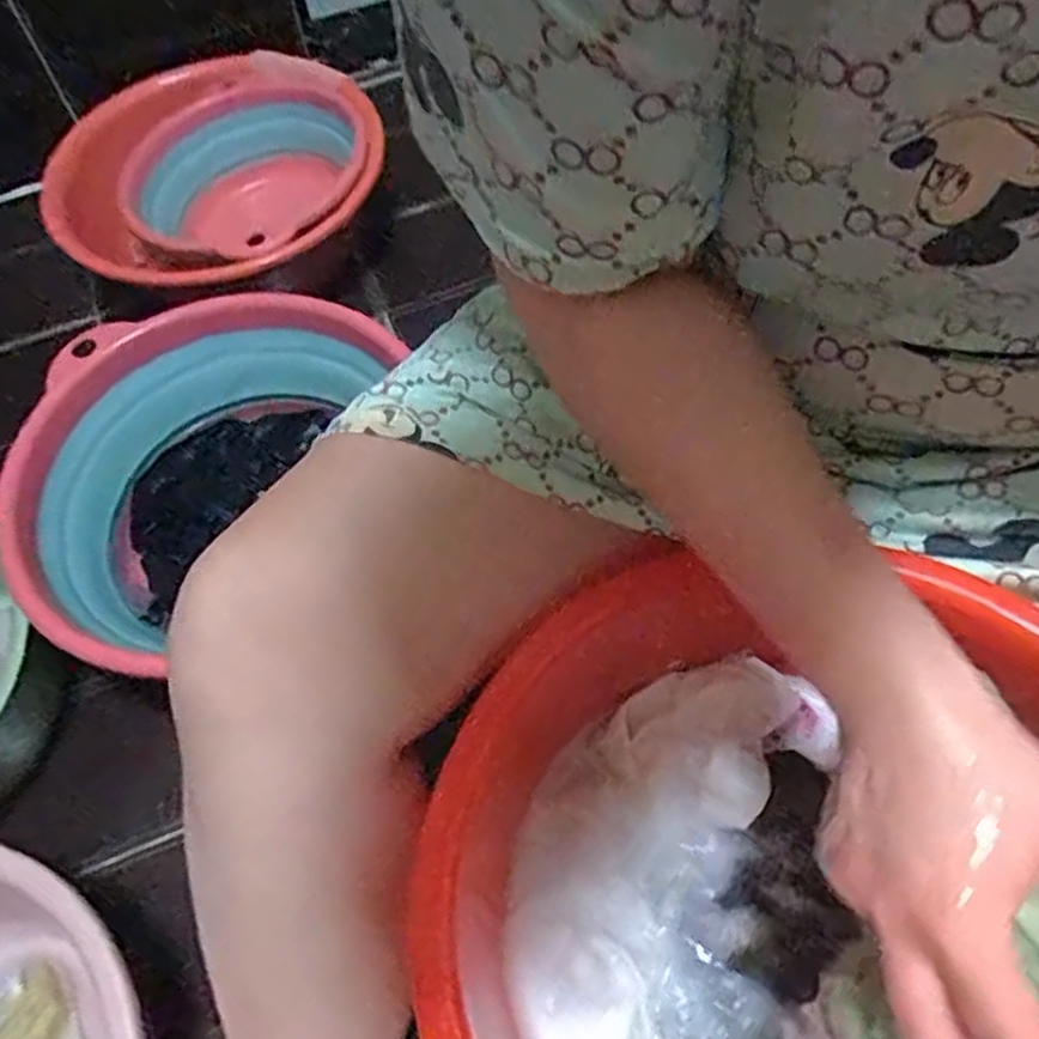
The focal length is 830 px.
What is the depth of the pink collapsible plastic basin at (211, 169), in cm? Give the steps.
Endpoints: (39, 209), (384, 138)
Actual size: about 38.6 cm
Size in the image = sqrt((384 - 39)^2 + (209 - 138)^2) = 352 px
Distance = focal length * actual size / size in the image = 830 * 38.6 / 352 = 91.0 cm
